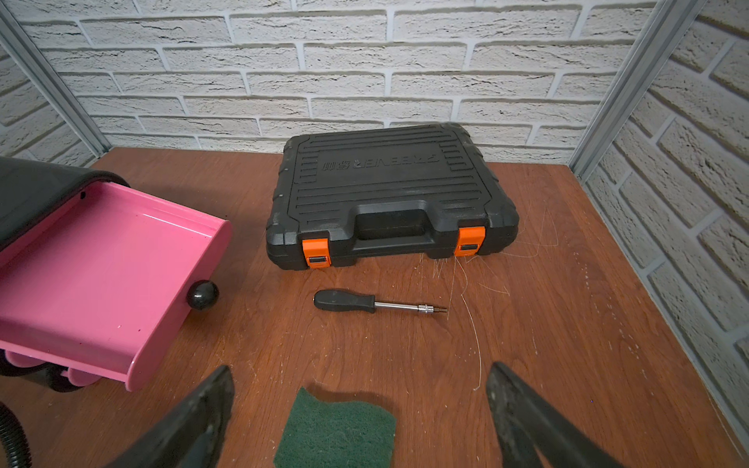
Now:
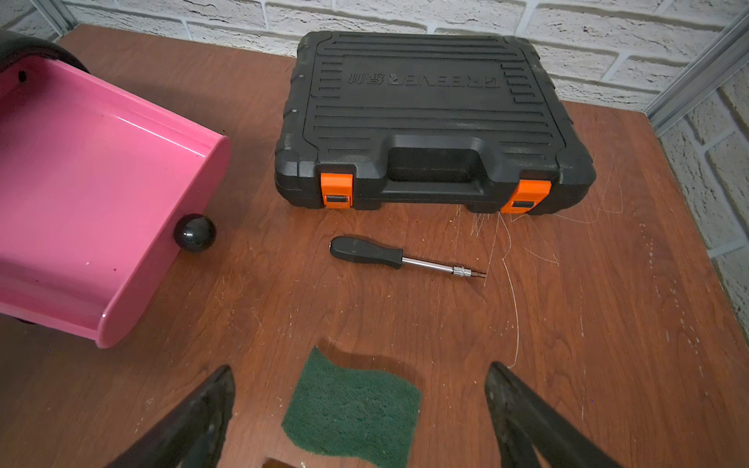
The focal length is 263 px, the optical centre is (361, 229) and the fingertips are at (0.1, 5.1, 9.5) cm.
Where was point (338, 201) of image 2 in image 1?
[319, 261]
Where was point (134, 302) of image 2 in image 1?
[154, 354]
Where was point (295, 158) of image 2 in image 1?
[281, 231]
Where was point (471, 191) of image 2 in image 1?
[424, 241]
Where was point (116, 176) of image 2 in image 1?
[144, 258]
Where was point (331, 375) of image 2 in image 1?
[316, 410]
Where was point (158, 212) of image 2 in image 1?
[174, 281]
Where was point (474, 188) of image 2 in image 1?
[426, 238]
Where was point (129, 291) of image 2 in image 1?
[151, 343]
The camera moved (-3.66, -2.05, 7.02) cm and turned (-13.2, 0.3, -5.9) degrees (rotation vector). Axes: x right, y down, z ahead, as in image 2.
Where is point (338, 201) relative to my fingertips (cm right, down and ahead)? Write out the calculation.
Match in image 1: (319, 261)
Lens distortion: small
With the camera's turn undone = (319, 261) rotated by (13.2, -0.3, 5.9) degrees = (318, 196)
Parallax in x = 318 − 338 = -20 px
Pixels from centre = 318 − 361 = -43 px
Depth = (focal length × move right − pixels from centre × move ahead) ÷ parallax = (263 × (-3.66) − (-43) × 7.02) ÷ (-20) = (-962.58 − (-301.86)) ÷ (-20) = -660.72 ÷ (-20) = 33.0 cm
Right of the camera ≈ -2.8 cm
Down from the camera ≈ -3.3 cm
Offset = (right, down, depth) − fingertips = (-2.8, -3.3, 33.0) − (0.1, 5.1, 9.5) = (-2.9, -8.4, 23.5) cm
Would closing now pinch that exact spot? no
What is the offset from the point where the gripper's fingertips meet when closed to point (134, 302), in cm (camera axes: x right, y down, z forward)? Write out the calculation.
Match in image 1: (154, 354)
Lens distortion: small, but non-square pixels can throw off triangulation
Depth ≈ 19.9 cm
Right of the camera ≈ -17.2 cm
Down from the camera ≈ 5.1 cm
Offset = (right, down, depth) − fingertips = (-17.2, 5.1, 19.9) − (0.1, 5.1, 9.5) = (-17.3, 0.0, 10.4) cm
Would closing now pinch that exact spot? no
